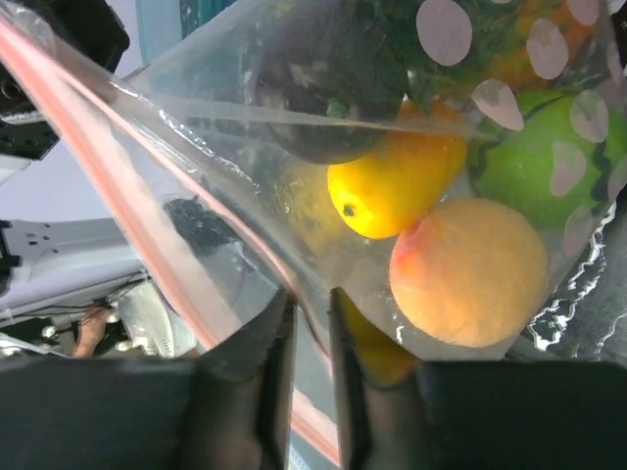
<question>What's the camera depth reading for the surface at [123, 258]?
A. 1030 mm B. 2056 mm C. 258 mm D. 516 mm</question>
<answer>D. 516 mm</answer>
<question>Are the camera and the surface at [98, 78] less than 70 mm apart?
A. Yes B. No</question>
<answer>B. No</answer>
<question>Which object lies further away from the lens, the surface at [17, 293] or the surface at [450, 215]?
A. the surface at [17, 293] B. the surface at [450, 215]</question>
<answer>A. the surface at [17, 293]</answer>
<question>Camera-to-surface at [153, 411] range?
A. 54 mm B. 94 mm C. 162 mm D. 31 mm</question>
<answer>D. 31 mm</answer>
